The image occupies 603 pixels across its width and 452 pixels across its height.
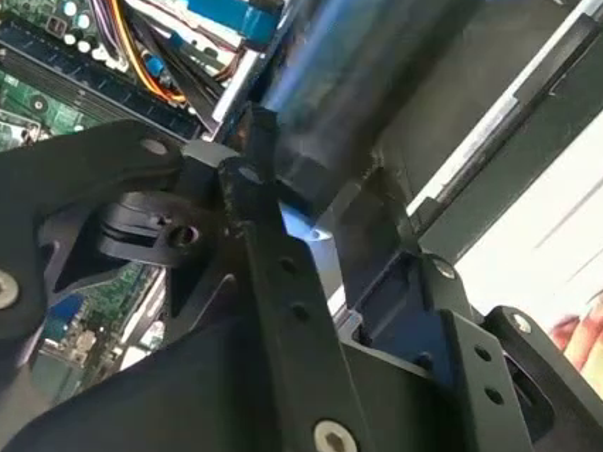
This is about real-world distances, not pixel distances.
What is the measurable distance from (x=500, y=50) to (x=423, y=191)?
54 millimetres

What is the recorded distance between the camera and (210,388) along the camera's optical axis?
74 mm

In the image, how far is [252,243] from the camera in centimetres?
9.5

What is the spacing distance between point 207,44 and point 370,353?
0.799ft

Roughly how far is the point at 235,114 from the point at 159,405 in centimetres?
15.1

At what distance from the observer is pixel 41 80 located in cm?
33.2

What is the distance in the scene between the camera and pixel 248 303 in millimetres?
86

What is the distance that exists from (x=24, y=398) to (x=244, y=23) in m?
0.11

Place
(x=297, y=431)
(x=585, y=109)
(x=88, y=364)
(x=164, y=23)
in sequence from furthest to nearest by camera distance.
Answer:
(x=88, y=364) > (x=164, y=23) > (x=585, y=109) > (x=297, y=431)

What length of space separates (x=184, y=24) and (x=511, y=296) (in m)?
0.32

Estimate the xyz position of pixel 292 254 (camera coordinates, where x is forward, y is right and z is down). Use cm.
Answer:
(9.8, -0.2, 0.5)

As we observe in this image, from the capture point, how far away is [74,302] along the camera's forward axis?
0.44 meters

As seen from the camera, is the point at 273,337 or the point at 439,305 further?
the point at 439,305

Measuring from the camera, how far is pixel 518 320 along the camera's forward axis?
0.12 metres

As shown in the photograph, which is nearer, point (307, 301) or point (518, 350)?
point (307, 301)

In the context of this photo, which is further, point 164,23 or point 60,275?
point 164,23

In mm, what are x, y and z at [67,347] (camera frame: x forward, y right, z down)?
(429, -180, 94)

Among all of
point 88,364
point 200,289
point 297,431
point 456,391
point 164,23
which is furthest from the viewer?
point 88,364

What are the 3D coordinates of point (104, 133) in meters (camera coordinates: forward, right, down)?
(0.106, -0.038, -0.018)

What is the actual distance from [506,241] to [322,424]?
1.247ft

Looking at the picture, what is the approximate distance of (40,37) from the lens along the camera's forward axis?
319 mm

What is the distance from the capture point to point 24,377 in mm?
71

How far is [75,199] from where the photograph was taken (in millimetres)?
86
